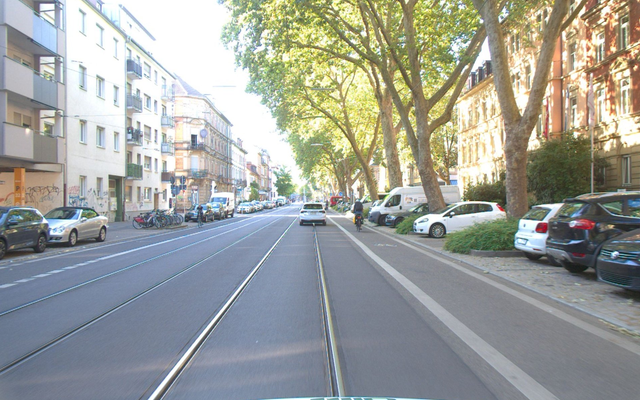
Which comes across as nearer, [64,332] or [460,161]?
[64,332]

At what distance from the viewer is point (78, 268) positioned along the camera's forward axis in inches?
523

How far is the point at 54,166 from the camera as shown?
104 feet

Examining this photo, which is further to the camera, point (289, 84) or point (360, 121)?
point (360, 121)

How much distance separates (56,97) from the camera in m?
28.8

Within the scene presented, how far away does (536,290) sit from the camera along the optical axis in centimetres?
988

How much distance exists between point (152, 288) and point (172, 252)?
7047mm

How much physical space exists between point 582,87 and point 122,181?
33964 millimetres

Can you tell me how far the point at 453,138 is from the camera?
65637mm

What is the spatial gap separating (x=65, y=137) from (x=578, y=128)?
105 feet

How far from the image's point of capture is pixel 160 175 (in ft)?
178

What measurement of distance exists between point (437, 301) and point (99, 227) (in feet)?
58.5

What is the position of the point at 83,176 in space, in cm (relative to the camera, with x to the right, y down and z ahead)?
(-1539, -149, 3532)

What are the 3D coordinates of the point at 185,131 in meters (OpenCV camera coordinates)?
(-18.18, -8.79, 73.33)

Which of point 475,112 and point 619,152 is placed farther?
point 475,112

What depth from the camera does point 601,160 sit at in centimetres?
3063

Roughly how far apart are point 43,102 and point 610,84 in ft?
100

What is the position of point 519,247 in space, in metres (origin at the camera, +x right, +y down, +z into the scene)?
(5.17, 1.16, 13.93)

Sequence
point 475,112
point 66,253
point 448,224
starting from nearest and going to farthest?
point 66,253, point 448,224, point 475,112

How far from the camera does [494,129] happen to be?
5003 cm

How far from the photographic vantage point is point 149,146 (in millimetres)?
50471

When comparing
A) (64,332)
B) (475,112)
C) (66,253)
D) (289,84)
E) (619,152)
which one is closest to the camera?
(64,332)

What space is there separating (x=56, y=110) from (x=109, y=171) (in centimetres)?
1122
